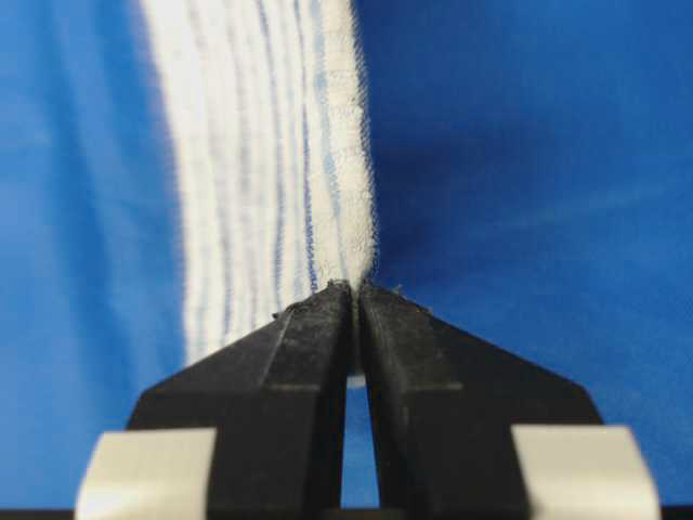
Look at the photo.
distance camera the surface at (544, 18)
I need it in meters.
about 0.309 m
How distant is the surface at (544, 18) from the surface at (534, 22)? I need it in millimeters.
about 4 mm
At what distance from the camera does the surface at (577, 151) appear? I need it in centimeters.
about 29.6 cm
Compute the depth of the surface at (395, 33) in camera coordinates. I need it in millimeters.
about 315 mm
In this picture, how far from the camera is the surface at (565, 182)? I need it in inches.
about 11.6 in
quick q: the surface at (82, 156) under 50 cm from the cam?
yes
